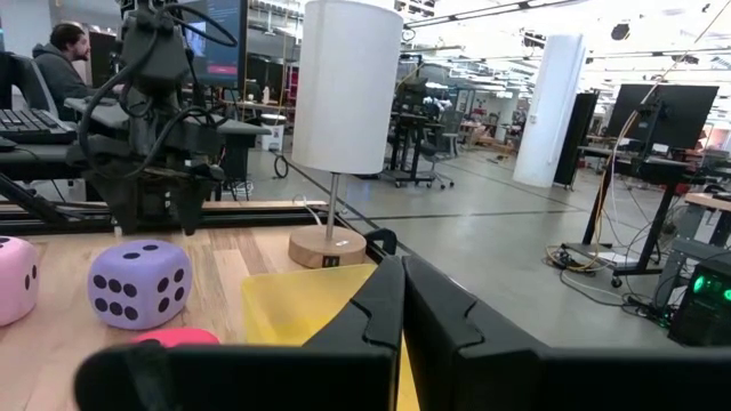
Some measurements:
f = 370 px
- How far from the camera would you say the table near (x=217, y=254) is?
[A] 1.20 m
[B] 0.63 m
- B
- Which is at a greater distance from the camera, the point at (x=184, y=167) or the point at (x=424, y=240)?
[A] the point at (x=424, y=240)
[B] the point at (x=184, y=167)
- A
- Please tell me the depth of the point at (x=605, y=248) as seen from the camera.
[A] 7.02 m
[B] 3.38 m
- B
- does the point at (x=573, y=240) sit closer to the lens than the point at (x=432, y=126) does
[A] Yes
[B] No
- A
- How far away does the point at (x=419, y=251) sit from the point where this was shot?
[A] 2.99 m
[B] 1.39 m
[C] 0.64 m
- A
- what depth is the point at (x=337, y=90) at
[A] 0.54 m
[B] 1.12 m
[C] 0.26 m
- A
